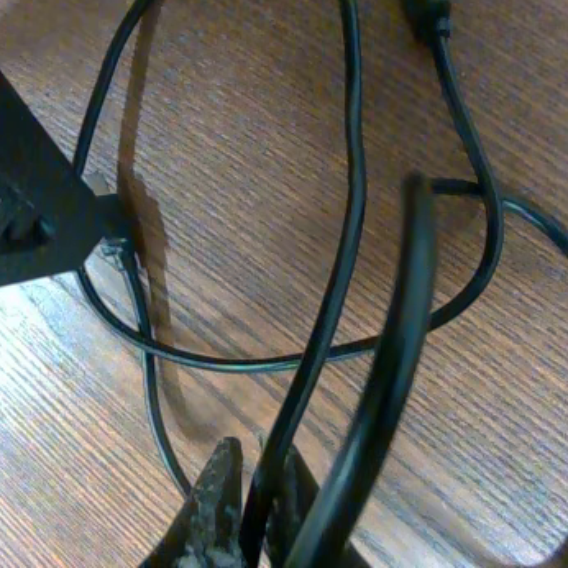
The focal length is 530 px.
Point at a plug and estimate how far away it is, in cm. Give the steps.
Position in the image: (435, 4)
Opposite edges: (404, 11), (448, 3)
Size in pixels = √((448 − 404)² + (11 − 3)²) = 45 px
Physical size ≈ 1.0 cm
Depth = focal length × physical size ÷ size in pixels = 530 × 1.0 ÷ 45 = 11.8 cm
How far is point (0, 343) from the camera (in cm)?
16.3
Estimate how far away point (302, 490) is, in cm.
7.2
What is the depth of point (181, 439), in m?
0.147
